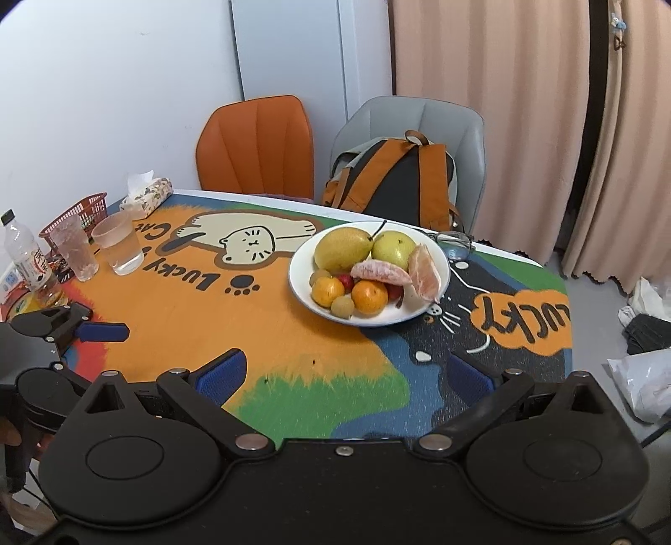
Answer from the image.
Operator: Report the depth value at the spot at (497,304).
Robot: 385 millimeters, roughly.
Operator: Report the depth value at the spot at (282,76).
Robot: 1041 millimeters, roughly.
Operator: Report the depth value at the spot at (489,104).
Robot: 1174 millimeters, roughly.
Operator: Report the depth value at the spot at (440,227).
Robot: 703 millimeters, roughly.
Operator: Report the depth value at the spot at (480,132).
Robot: 693 millimeters, roughly.
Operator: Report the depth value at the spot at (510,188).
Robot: 1374 millimeters, roughly.
